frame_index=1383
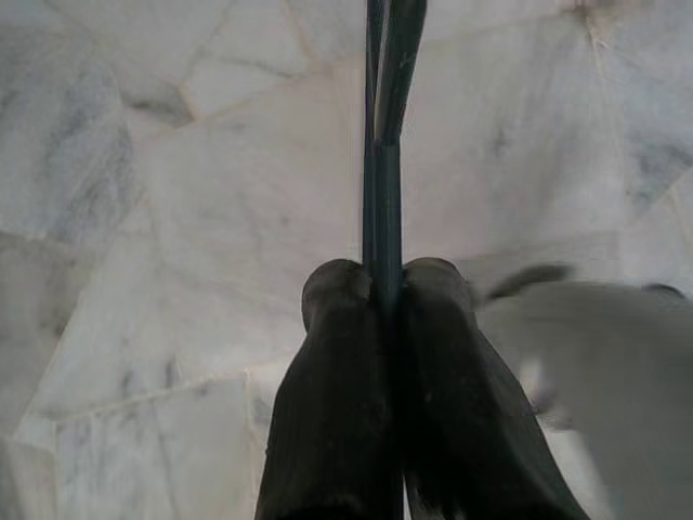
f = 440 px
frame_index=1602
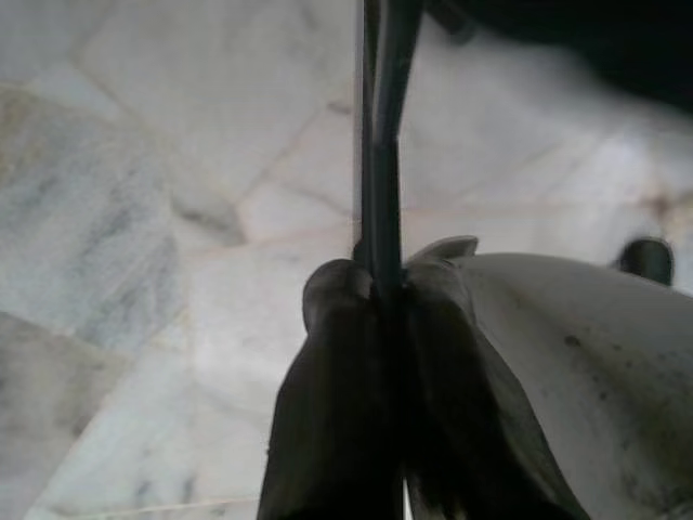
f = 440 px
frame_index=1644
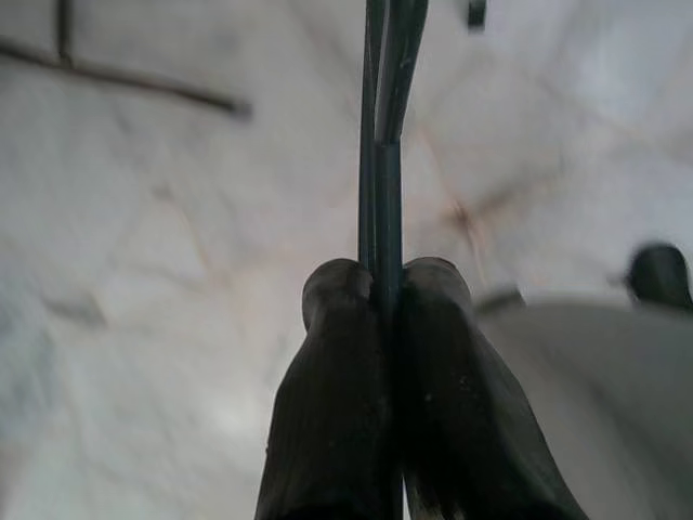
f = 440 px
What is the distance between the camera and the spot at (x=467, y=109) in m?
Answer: Looks like 0.597 m.
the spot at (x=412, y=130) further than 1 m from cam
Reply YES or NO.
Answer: NO
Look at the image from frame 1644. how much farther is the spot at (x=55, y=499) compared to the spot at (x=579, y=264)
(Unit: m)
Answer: 0.160 m farther.
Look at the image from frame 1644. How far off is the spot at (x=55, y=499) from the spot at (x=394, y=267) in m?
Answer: Estimated: 0.930 m.
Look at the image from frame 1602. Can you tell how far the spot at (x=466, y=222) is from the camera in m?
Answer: Estimated at 0.597 m.
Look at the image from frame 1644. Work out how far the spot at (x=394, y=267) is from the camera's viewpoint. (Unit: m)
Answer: It's 0.087 m away.
